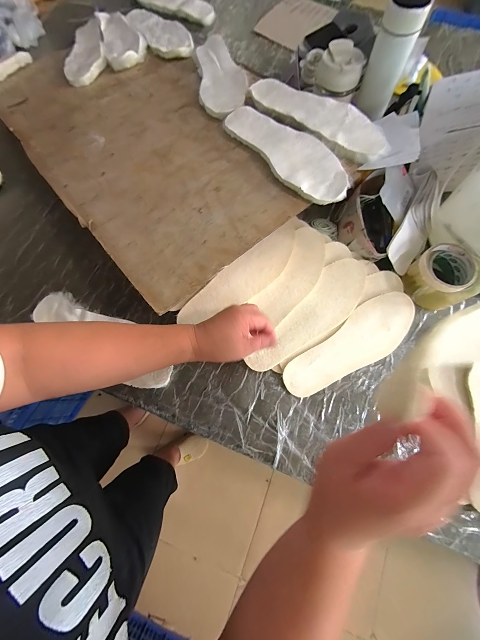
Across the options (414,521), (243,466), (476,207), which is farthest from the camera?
(243,466)

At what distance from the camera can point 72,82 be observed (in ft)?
1.931

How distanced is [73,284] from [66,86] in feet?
1.638

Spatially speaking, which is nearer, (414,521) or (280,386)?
(414,521)

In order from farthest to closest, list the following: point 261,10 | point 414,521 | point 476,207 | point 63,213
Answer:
1. point 261,10
2. point 63,213
3. point 476,207
4. point 414,521

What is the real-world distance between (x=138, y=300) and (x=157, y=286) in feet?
0.479

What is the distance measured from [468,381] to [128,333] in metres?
0.523

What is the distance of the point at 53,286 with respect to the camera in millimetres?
497

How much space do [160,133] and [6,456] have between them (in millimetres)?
570

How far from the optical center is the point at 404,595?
37.81 inches

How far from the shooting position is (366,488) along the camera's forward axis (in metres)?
0.163

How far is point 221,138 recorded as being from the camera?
477 millimetres

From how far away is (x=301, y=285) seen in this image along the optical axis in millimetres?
454

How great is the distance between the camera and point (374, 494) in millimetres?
158

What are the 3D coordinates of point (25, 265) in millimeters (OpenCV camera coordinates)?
(-428, -108, 510)

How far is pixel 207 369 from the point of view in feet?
1.480

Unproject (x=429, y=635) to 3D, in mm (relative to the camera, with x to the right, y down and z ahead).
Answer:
(649, 1082, 877)

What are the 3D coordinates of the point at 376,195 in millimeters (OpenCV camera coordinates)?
(262, -239, 491)

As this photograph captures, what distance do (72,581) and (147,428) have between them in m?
1.038

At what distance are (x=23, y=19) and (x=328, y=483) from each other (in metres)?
1.159

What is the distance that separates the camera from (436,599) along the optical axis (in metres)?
0.916

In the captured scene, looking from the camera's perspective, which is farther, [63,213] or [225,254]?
[63,213]

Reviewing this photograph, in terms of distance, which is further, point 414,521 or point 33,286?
point 33,286
